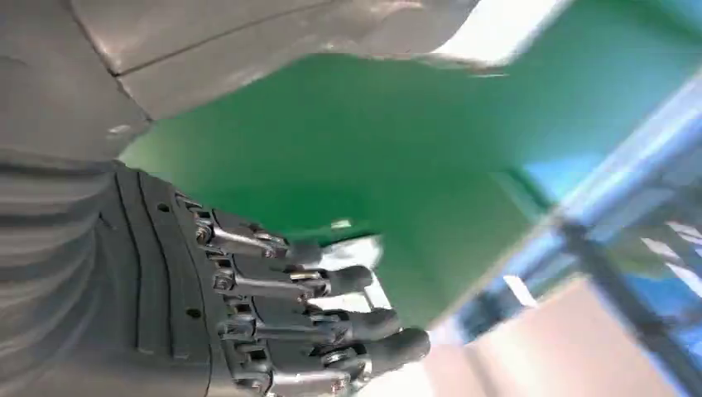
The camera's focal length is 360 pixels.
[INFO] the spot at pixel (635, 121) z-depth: 20.7 inches
